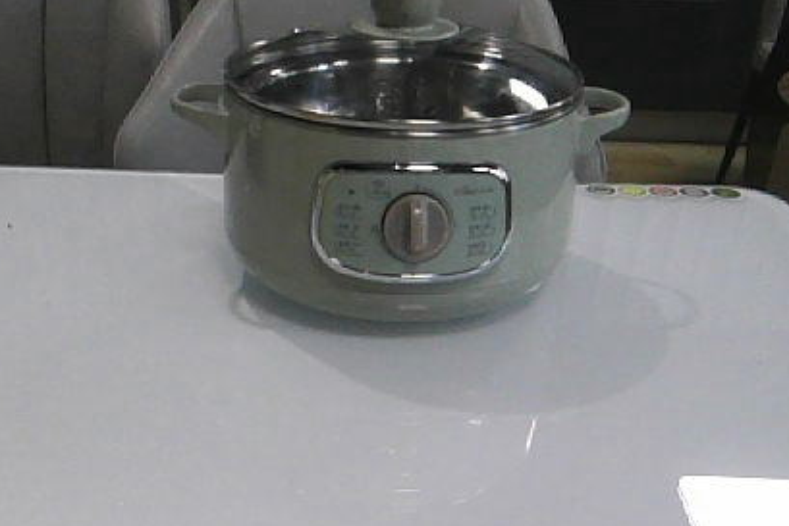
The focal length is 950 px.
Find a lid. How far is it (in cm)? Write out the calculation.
Location: (475, 79)
Edge pixels: (230, 86), (581, 78)
Size in pixels = √((581 - 230)² + (86 - 78)²) = 351 px
Real size ≈ 22.8 cm
Depth = focal length · real size / size in pixels = 950 · 22.8 / 351 = 61.7 cm
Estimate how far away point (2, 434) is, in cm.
51.6
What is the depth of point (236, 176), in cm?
61.0
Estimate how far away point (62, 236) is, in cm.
73.9
